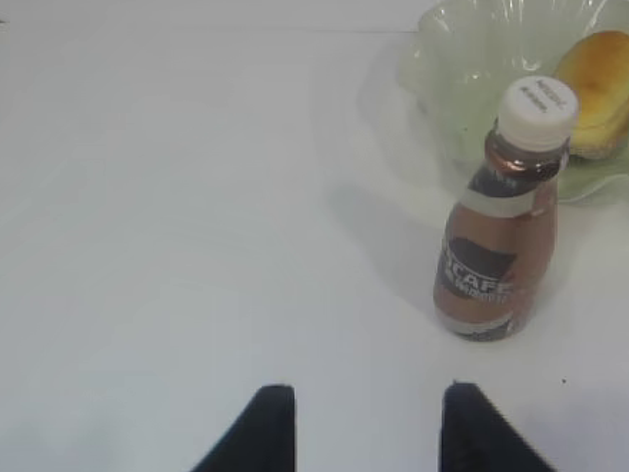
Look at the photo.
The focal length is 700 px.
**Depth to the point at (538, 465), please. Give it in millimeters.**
89

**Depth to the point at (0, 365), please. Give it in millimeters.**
418

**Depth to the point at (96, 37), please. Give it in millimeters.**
598

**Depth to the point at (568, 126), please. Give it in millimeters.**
295

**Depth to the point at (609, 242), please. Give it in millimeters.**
454

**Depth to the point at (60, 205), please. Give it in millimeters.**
489

